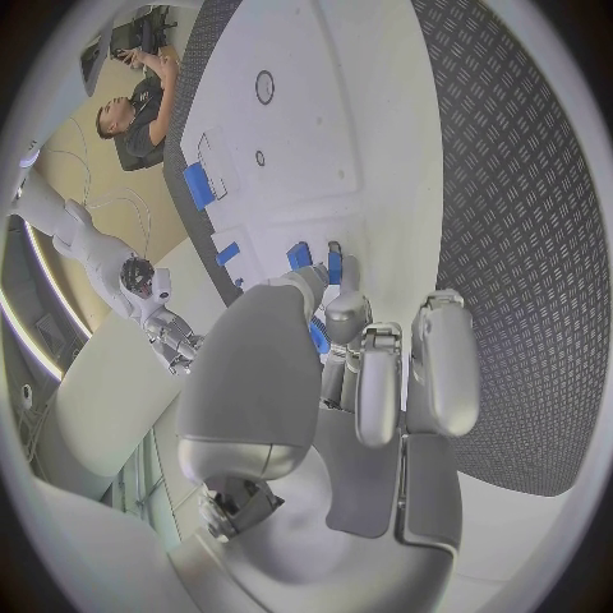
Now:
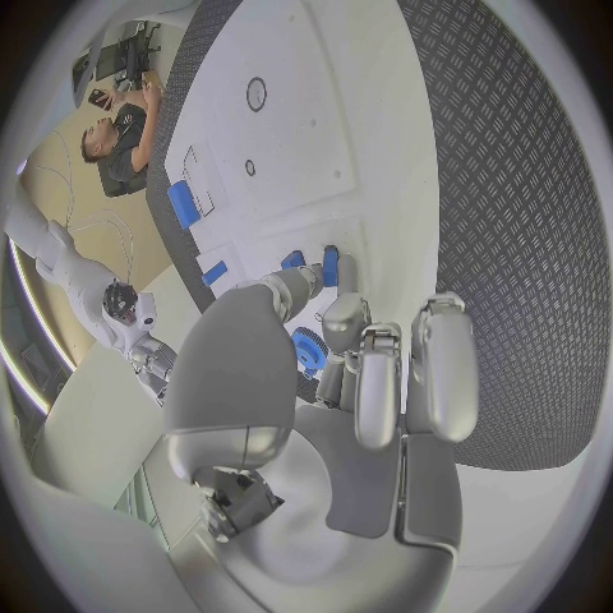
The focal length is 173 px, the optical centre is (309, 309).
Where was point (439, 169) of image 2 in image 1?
[446, 176]
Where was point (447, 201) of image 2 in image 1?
[452, 210]
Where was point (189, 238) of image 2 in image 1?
[204, 216]
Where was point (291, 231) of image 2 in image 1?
[298, 223]
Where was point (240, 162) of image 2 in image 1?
[251, 152]
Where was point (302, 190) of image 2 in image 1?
[308, 186]
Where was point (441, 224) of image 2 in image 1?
[444, 232]
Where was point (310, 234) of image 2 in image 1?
[316, 227]
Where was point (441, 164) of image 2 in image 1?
[448, 171]
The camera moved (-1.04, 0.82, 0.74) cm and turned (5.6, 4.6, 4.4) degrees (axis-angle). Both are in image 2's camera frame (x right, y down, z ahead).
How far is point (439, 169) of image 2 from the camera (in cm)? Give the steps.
Match in image 1: (446, 176)
Lens distortion: too large to triangulate
Estimated depth ≈ 7.2 cm
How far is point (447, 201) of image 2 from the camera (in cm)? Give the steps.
Match in image 1: (452, 210)
Lens distortion: too large to triangulate
Estimated depth ≈ 7.8 cm
